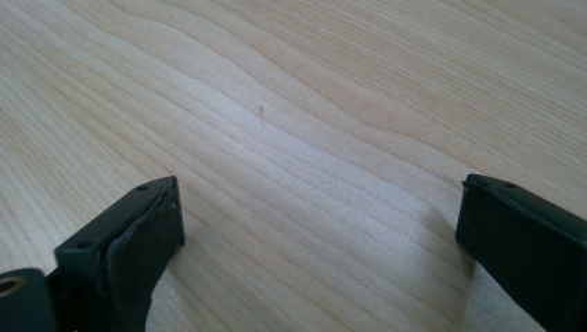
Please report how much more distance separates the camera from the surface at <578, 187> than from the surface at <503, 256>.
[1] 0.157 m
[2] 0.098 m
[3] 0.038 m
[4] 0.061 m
[3]
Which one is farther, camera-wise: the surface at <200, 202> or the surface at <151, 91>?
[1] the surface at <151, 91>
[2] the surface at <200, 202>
[1]
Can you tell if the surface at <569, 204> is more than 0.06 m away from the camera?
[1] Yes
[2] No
[1]
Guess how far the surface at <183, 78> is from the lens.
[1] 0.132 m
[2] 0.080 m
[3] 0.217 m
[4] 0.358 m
[1]
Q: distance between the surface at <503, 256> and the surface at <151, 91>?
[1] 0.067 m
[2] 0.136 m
[2]
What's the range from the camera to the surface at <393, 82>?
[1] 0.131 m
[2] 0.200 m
[1]
